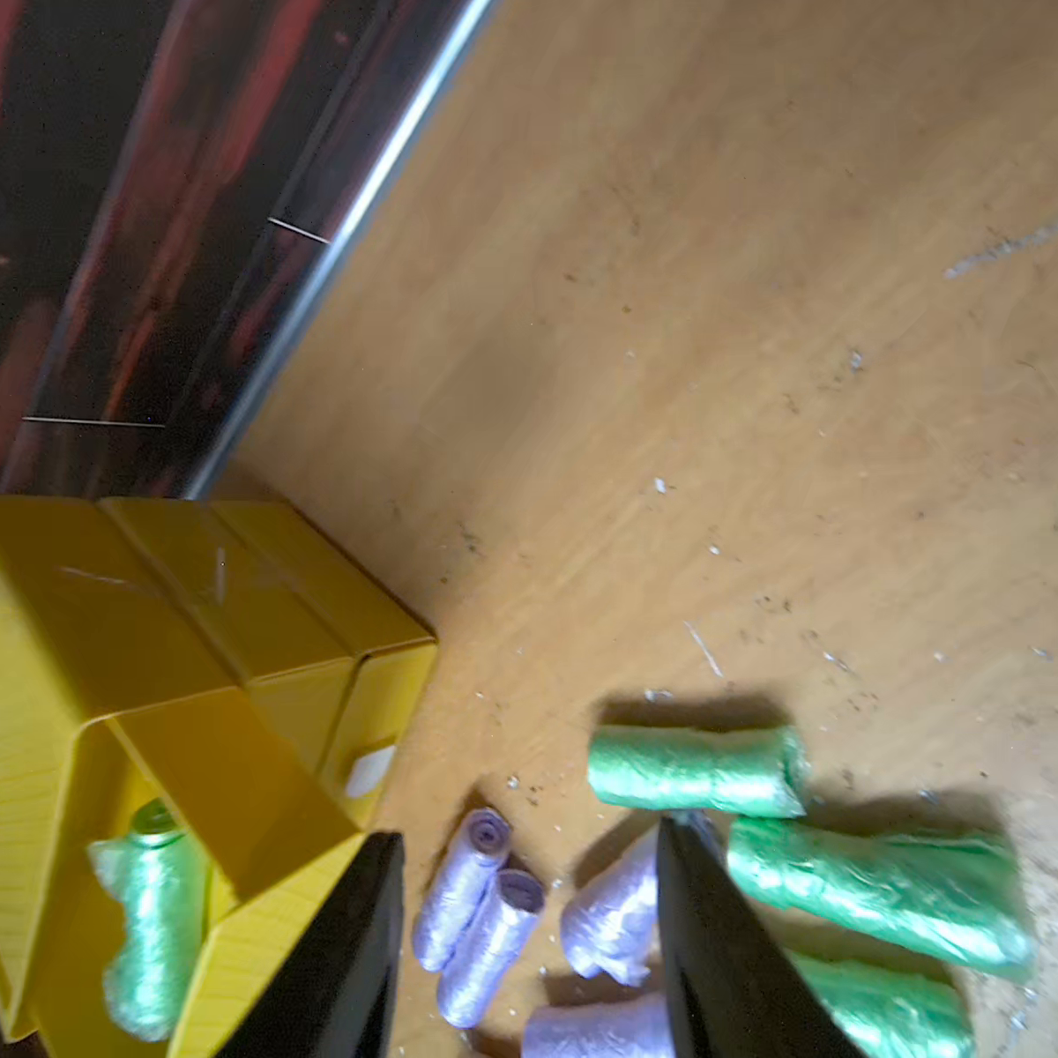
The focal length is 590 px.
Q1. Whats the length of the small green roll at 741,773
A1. 10.9 cm

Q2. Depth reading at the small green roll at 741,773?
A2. 28.0 cm

